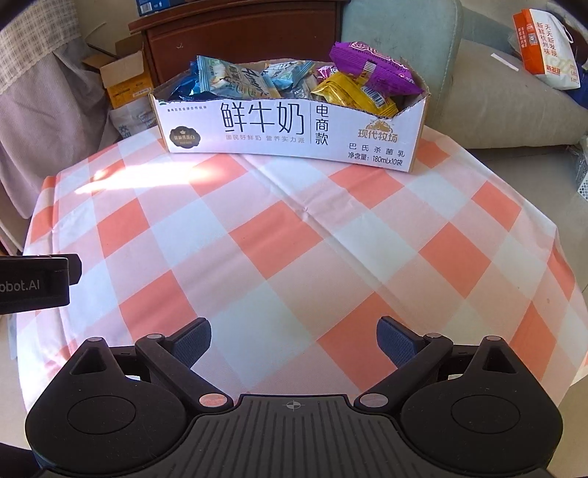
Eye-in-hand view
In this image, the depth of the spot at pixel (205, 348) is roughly 11 cm.
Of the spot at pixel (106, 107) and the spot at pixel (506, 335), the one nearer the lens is the spot at pixel (506, 335).
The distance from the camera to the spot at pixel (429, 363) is 7 cm.
